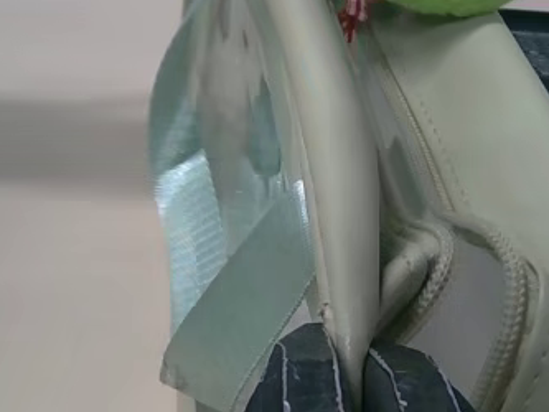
- how far away is the spot at pixel (462, 366) from the camera in this shot
- I'd say 98 millimetres.
- Compared with the spot at pixel (543, 226), is the spot at pixel (330, 320) closer to the camera? True or false?
- True.
- Estimate depth: the spot at pixel (195, 103).
- That's 236 millimetres.
- How far back is the spot at pixel (485, 42) relative to the spot at pixel (320, 328), as seen by the camera?
- The spot at pixel (485, 42) is 68 millimetres farther back.
- Does the gap between the lens and the spot at pixel (470, 106) exceed 90 millimetres? True or false?
- True.
- Distance of the spot at pixel (195, 103) relative to the spot at pixel (330, 320)?
- About 159 millimetres, straight-line.
